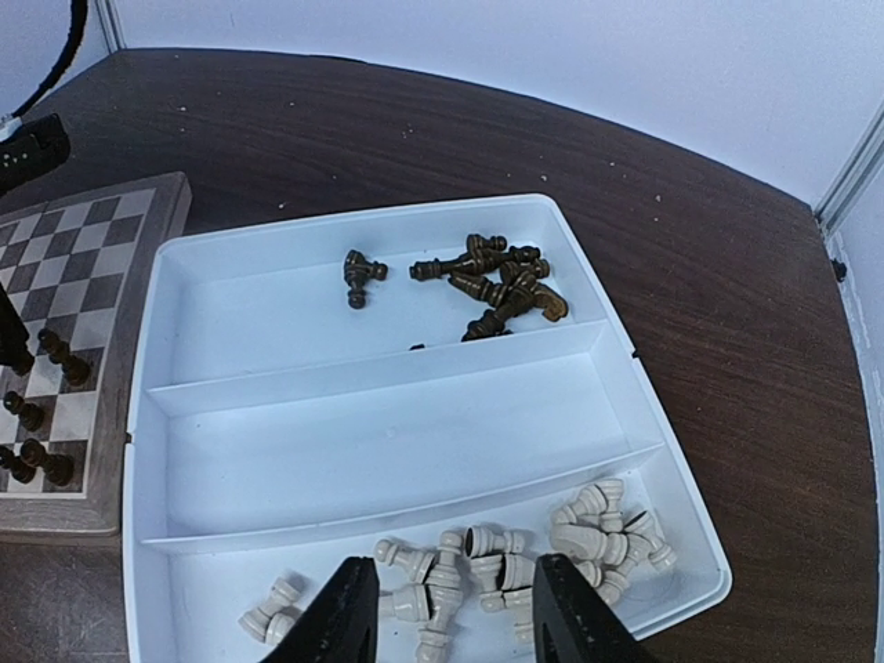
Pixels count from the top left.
what correction lines the end effector up with the checked wooden chessboard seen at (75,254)? horizontal and vertical
Measure in inches. Digits only. Positive means left and up. Answer: [11.1, 1.1]
Sideways, where's the white two-compartment tray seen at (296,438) compared to the fingertips, in inches? Digits only. Use signs: + is left. Answer: 3.3
how far in front of the tool tip is the white two-compartment tray, along the approach
Measure in inches. Digits only. Answer: 5.1
If the hand keeps moving straight where it points, how far until the fingertips are level with the checked wooden chessboard, in inches? Digits only. Answer: 8.1
